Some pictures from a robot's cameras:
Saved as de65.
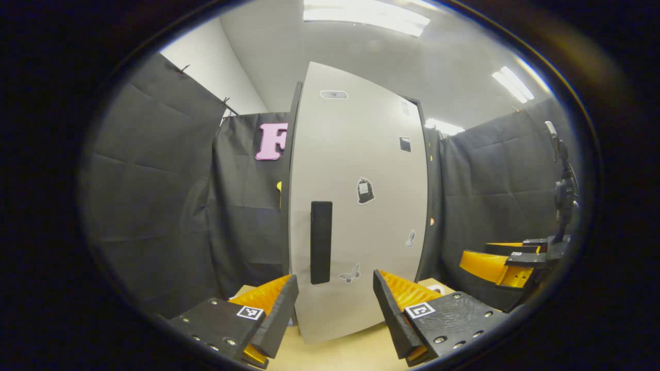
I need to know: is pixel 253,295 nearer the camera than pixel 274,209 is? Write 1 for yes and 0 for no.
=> 1
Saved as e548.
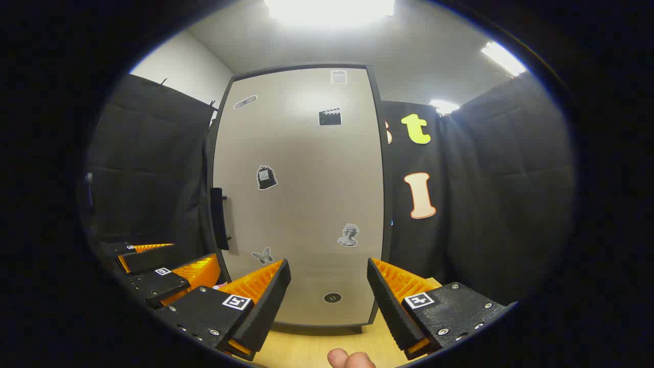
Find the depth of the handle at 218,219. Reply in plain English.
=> I'd estimate 0.281 meters.
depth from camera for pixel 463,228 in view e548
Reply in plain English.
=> Roughly 0.553 meters.
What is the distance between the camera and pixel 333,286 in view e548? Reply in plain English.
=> Approximately 0.303 meters.
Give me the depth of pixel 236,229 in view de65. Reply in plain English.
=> Maybe 0.959 meters.
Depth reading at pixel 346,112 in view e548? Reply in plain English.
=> Roughly 0.307 meters.
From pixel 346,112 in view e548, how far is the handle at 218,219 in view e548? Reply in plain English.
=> Roughly 0.370 meters.
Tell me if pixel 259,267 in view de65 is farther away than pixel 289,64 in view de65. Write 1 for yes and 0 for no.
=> 0
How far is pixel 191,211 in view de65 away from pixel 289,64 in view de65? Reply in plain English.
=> Around 2.455 meters, point to point.
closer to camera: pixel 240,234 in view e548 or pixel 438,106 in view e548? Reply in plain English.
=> Pixel 240,234 in view e548 is closest.
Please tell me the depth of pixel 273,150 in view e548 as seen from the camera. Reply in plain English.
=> That's 0.312 meters.
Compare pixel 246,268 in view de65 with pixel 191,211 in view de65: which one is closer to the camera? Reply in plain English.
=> Pixel 191,211 in view de65 sits closer.
